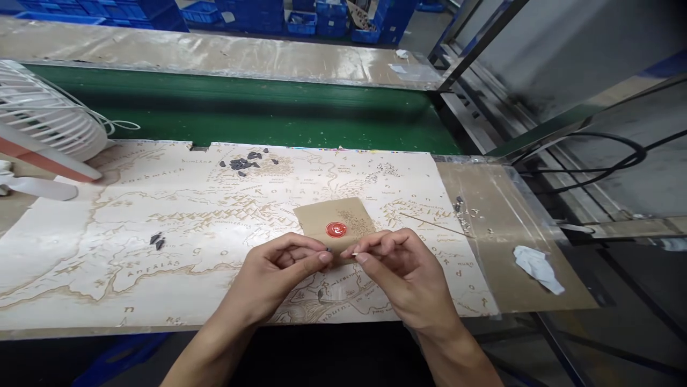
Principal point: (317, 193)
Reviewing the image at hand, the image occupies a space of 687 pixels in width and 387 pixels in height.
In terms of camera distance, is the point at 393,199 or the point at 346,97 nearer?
the point at 393,199

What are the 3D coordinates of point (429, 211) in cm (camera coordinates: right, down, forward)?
(24.2, 5.1, 36.2)

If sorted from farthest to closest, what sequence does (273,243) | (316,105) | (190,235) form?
(316,105), (190,235), (273,243)

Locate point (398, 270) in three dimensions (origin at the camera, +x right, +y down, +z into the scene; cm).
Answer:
(10.1, 12.8, 20.9)

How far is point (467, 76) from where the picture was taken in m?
0.64

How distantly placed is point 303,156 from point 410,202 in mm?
280

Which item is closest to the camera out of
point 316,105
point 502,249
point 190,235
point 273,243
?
point 273,243

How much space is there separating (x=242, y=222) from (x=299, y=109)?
0.46 metres

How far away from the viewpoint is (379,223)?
0.34 metres

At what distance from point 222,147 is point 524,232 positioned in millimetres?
717

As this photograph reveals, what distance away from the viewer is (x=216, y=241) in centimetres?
30.2

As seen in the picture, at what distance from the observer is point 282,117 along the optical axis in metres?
0.48

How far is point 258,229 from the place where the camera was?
316mm

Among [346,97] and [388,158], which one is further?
[346,97]

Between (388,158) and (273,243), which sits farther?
(388,158)

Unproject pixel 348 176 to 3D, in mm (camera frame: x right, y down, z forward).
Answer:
(72, -53, 386)

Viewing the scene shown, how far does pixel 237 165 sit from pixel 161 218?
0.639 feet

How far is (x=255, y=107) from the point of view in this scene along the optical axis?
1.611 ft

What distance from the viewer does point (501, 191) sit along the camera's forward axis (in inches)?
16.10

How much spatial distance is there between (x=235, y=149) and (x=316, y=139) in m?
0.20

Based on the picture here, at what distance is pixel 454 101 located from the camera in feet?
1.94

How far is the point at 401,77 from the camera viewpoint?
2.075 feet

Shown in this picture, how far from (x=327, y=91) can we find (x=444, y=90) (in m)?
0.44
